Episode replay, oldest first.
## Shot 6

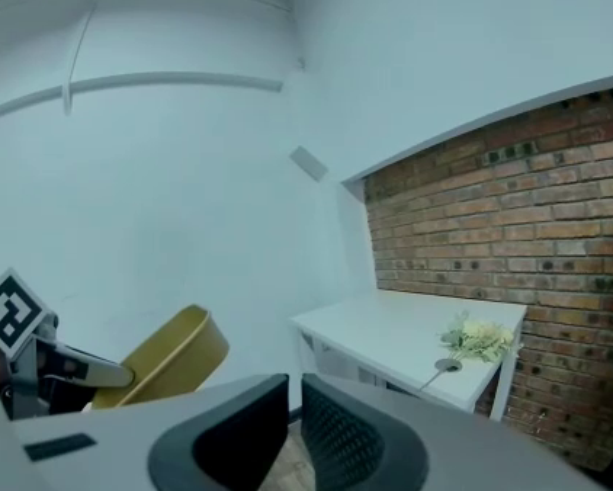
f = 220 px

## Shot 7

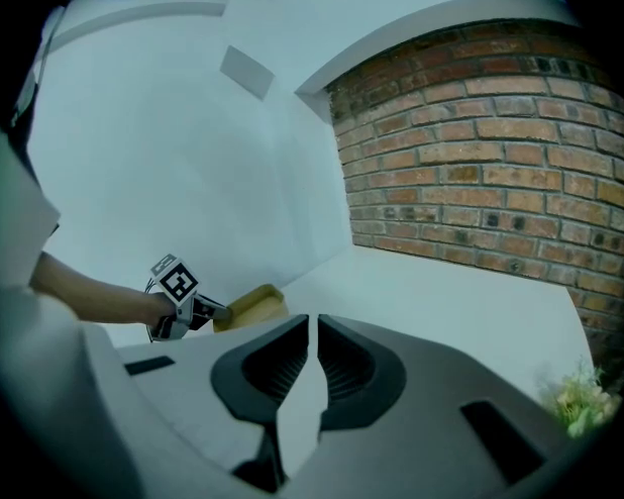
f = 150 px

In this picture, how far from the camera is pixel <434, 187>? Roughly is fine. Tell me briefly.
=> Roughly 346 mm from the viewpoint.
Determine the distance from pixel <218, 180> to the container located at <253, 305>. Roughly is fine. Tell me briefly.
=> Straight line: 424 mm.
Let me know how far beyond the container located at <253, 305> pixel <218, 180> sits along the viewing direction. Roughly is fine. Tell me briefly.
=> Around 75 mm deeper.
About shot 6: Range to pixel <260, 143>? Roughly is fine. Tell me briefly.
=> Roughly 1195 mm.
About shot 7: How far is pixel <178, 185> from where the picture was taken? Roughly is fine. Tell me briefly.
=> Roughly 376 mm.
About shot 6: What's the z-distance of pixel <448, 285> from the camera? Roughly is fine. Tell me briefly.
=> Roughly 894 mm from the viewpoint.
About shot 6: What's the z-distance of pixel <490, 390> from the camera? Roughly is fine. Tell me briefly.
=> Looks like 687 mm.
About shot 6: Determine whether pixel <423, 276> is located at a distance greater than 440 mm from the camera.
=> yes
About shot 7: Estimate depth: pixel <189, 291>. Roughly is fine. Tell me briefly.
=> About 239 mm from the camera.
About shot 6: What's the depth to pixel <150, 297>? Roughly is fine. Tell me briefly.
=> Close to 855 mm.
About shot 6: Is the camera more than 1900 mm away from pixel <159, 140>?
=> no
